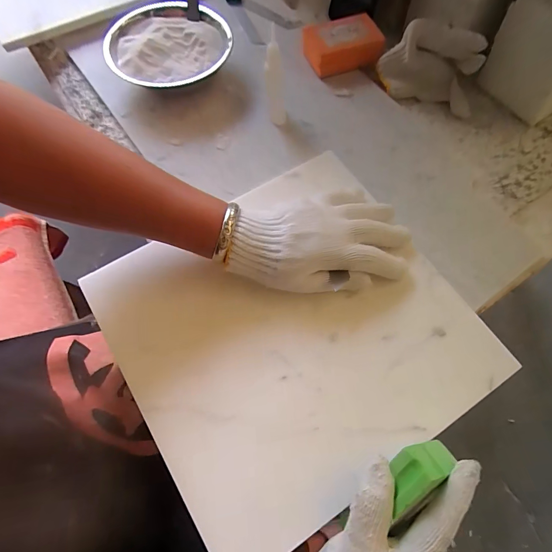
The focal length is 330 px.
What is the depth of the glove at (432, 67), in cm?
40.4
